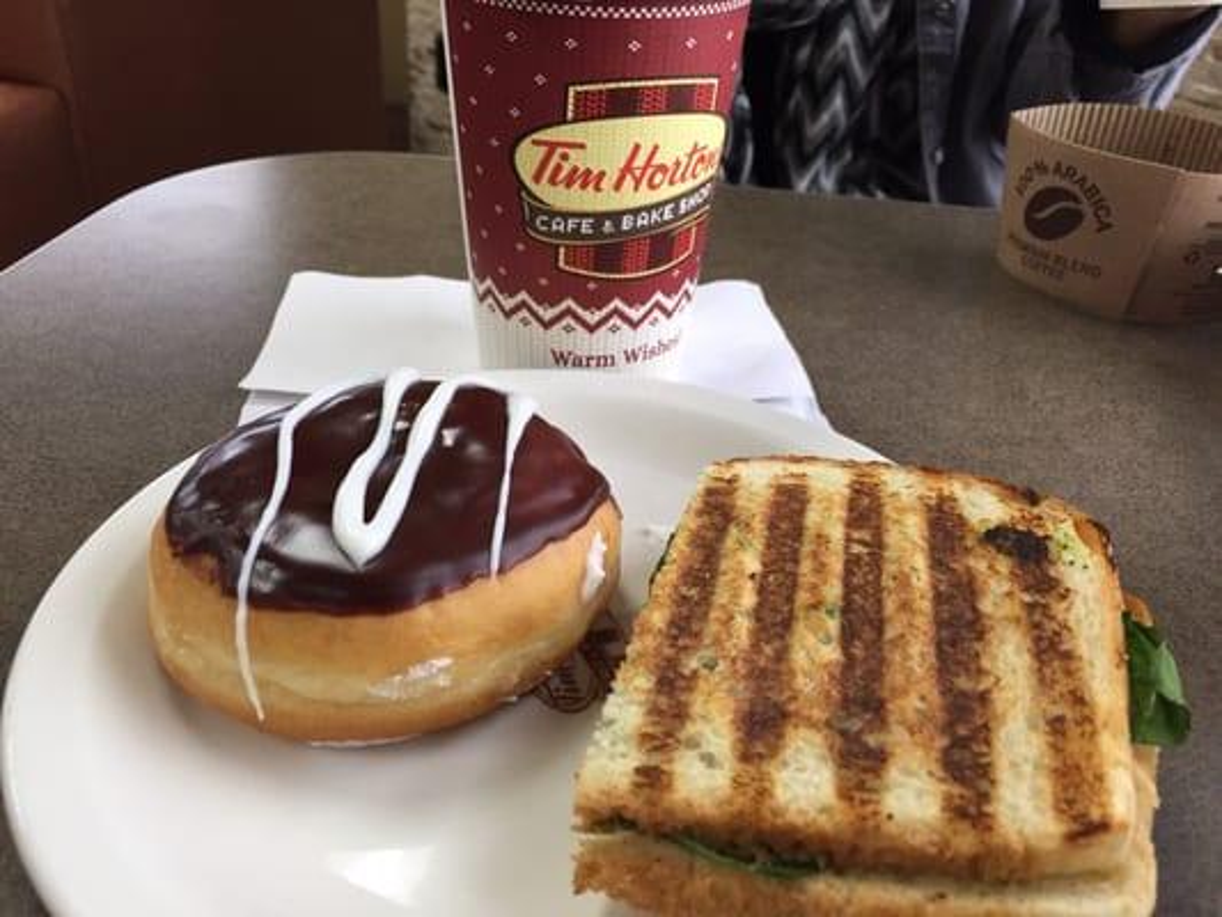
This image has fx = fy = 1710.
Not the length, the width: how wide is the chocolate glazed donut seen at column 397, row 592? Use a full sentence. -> In reality, the chocolate glazed donut seen at column 397, row 592 is 97mm wide.
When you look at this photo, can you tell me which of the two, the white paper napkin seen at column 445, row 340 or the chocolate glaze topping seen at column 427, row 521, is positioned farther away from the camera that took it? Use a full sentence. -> In this photo, of the white paper napkin seen at column 445, row 340 and the chocolate glaze topping seen at column 427, row 521, the more distant one is the white paper napkin.
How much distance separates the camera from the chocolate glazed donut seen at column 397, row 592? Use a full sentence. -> The range from the camera to the chocolate glazed donut seen at column 397, row 592 is 341mm.
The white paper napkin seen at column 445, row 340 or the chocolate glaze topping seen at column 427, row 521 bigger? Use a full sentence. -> Judging true size, the larger of the white paper napkin seen at column 445, row 340 and the chocolate glaze topping seen at column 427, row 521 is the white paper napkin.
